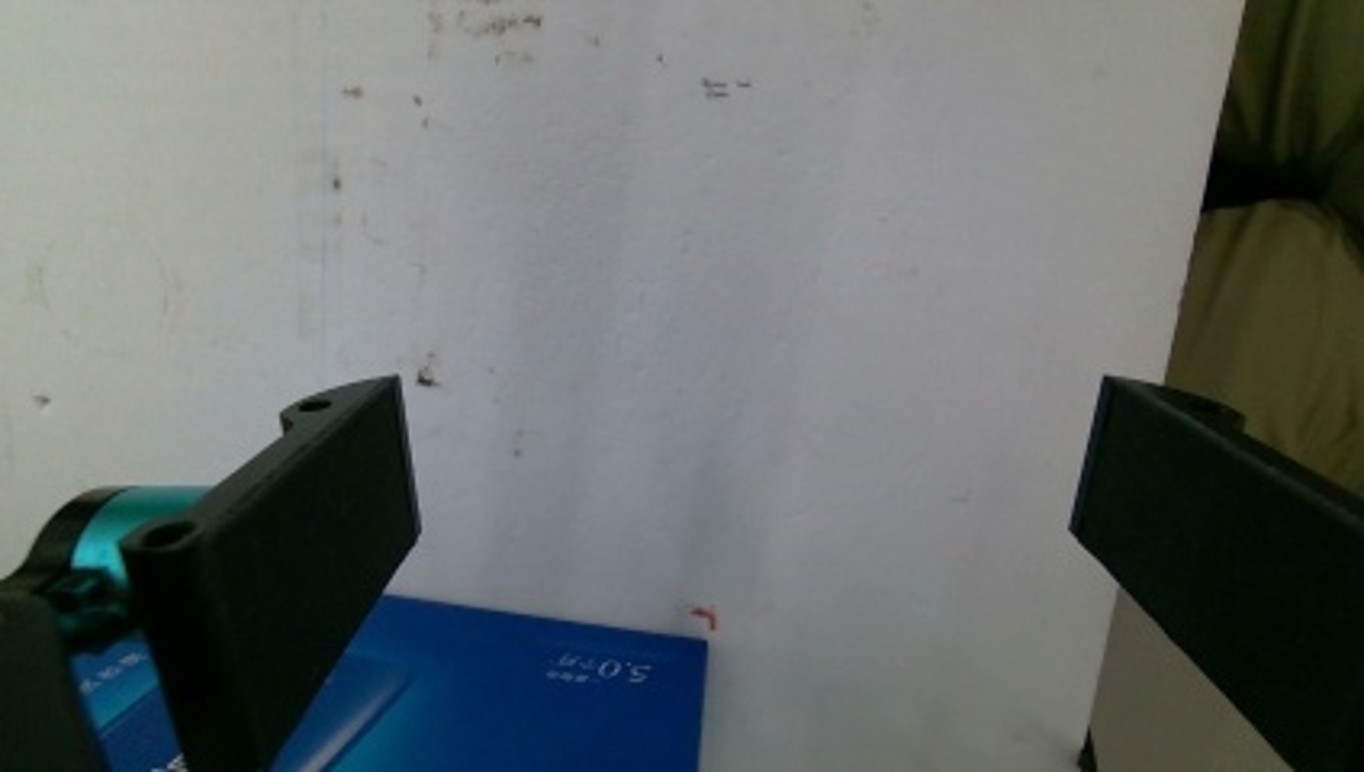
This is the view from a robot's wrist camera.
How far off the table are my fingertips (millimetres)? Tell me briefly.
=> I'd estimate 134 millimetres.
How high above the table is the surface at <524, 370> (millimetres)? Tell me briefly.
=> Its height is 0 millimetres.
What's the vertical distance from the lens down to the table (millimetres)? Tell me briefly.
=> The camera is at 246 millimetres.
